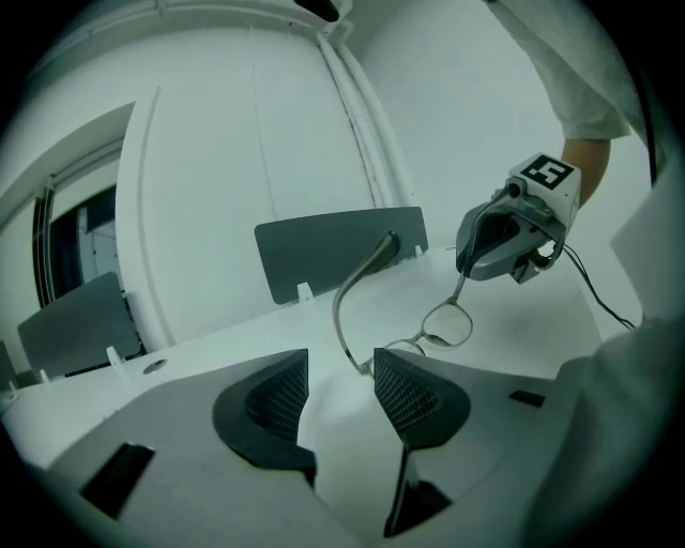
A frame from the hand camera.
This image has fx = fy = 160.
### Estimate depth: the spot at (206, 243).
Depth: 448 mm.

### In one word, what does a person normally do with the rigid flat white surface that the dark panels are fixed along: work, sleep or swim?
Work

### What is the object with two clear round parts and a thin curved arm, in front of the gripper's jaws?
A pair of glasses

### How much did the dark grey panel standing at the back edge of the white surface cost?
The photo doesn't show the panel's price, so I can't tell.

